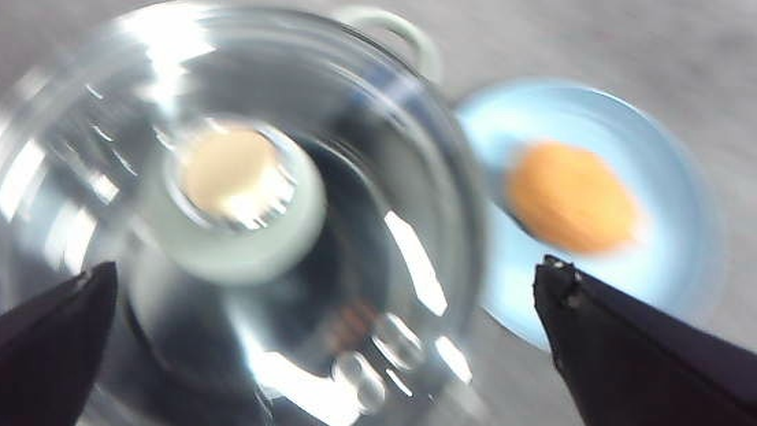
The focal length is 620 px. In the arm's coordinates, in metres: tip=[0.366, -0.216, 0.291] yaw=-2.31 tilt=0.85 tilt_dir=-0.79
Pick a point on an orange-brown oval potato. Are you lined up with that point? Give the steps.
Orange-brown oval potato: pixel (567, 196)
Where the gripper would land if it went straight down: (305, 413)
Offset right in the image ≈ 0.173 m
Offset up in the image ≈ 0.129 m
Image right, in the arm's axes = (cos(yaw), sin(yaw)) = (cos(-2.31), sin(-2.31)) = (-0.674, -0.739)
Image up, in the arm's axes = (-sin(yaw), cos(yaw)) = (0.739, -0.674)
Move = offset right × image right + offset up × image up = 0.173 × (-0.674, -0.739) + 0.129 × (0.739, -0.674) = (-0.021, -0.215) m
Goal = tip + move = (0.366, -0.216) + (-0.021, -0.215) = (0.345, -0.431) m
Length of the move = √((-0.021)² + (-0.215)²) = 0.216 m
Lined up (within 0.02 m)? 0.216 ≥ 0.02, so no
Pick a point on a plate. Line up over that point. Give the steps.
Plate: pixel (670, 267)
Where the gripper would land if it went straight down: (305, 413)
Offset right in the image ≈ 0.255 m
Offset up in the image ≈ 0.094 m
Image right, in the arm's axes = (cos(yaw), sin(yaw)) = (cos(-2.31), sin(-2.31)) = (-0.674, -0.739)
Image up, in the arm's axes = (-sin(yaw), cos(yaw)) = (0.739, -0.674)
Move = offset right × image right + offset up × image up = 0.255 × (-0.674, -0.739) + 0.094 × (0.739, -0.674) = (-0.102, -0.252) m
Goal = tip + move = (0.366, -0.216) + (-0.102, -0.252) = (0.264, -0.468) m
Length of the move = √((-0.102)² + (-0.252)²) = 0.272 m
Lined up before the move (within 0.02 m)? 0.272 ≥ 0.02, so no
